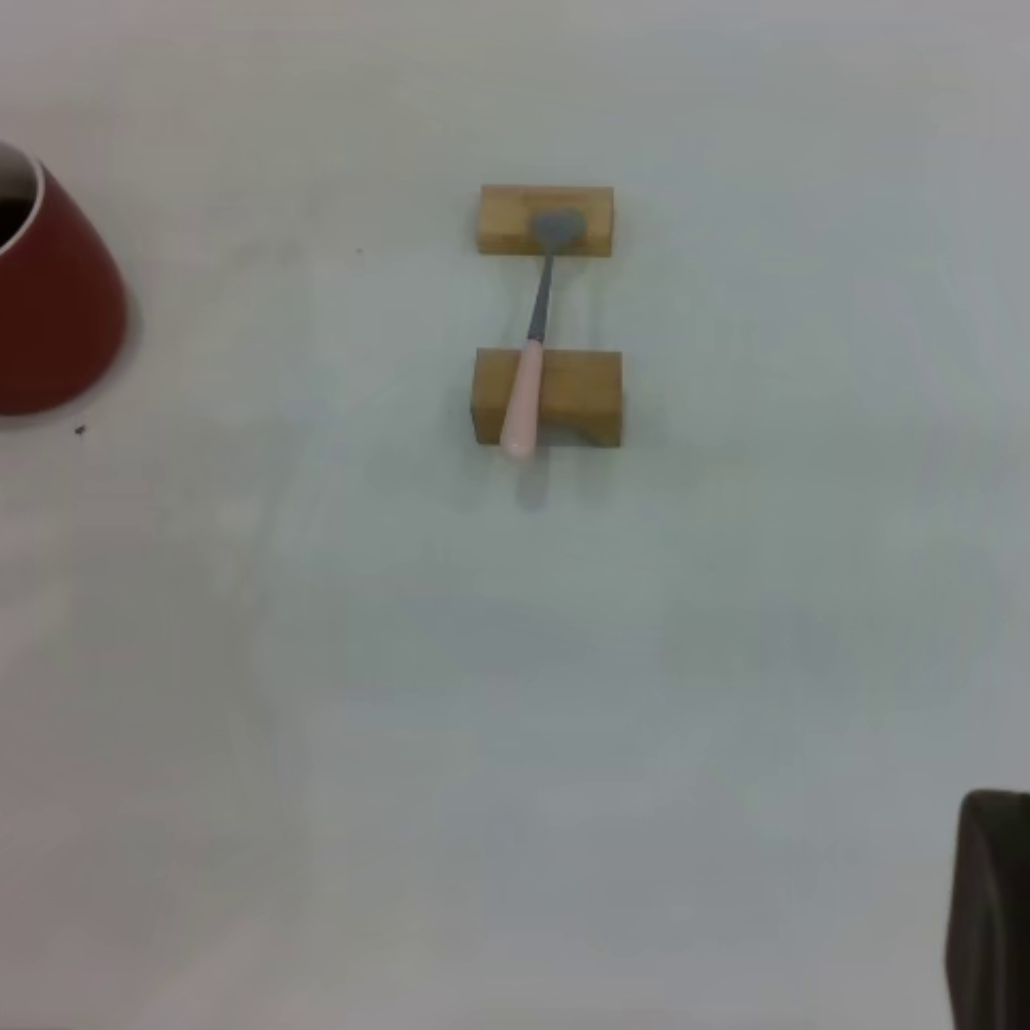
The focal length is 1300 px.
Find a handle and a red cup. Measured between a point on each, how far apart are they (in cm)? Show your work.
Handle: at (520, 423), depth ≈ 51.1 cm
Red cup: at (33, 312), depth ≈ 52.3 cm
Difference across the image ≈ 19.9 cm
Depth difference = 52.3 - 51.1 = 1.2 cm
Straight-line distance = sqrt(difference across the image^2 + depth difference^2) = sqrt(19.9^2 + 1.2^2) = 19.9 cm
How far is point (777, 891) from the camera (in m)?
0.46
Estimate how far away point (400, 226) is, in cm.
62.0
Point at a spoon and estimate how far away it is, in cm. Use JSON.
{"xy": [558, 226], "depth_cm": 61.3}
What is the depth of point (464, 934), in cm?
45.2
